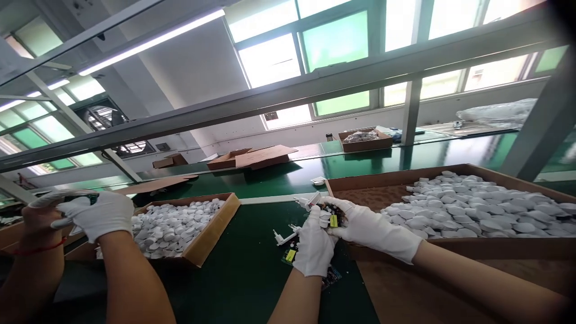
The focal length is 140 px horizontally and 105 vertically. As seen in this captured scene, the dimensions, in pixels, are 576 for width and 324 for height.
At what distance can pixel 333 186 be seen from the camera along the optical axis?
1.498ft

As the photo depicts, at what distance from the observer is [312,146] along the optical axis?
114.3 cm

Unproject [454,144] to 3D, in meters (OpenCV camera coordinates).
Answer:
(2.652, -0.344, 2.202)

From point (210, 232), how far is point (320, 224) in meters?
0.296

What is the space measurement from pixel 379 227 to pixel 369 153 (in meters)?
0.743

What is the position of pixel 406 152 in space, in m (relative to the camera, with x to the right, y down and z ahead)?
(0.685, -0.062, 0.797)

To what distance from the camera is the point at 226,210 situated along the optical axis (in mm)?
439

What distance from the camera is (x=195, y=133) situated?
2.228m

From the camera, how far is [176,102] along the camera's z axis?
1894 millimetres

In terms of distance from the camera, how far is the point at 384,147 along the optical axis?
783 millimetres

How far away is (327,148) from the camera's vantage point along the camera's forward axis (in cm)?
104.4

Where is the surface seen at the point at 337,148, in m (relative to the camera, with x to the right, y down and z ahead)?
(0.375, -0.119, 1.012)

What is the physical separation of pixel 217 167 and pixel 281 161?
0.533 metres

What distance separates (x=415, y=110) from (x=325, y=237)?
844mm

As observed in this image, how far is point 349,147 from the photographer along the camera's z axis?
0.851m

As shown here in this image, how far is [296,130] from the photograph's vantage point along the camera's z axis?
232.5cm

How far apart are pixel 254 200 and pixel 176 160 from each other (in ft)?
9.499
